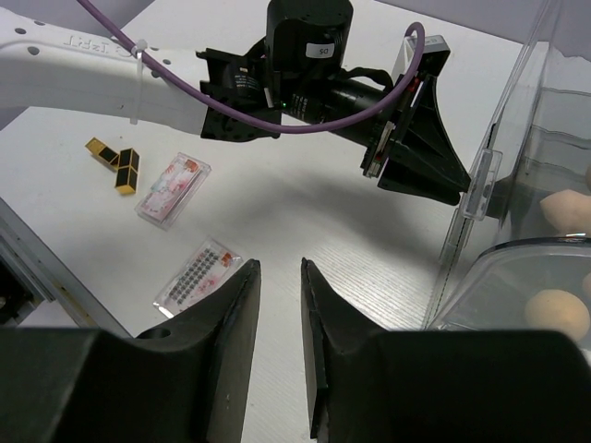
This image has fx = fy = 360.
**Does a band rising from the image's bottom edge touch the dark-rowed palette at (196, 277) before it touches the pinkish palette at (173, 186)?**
Yes.

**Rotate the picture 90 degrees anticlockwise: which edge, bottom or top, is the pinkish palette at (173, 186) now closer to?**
Bottom.

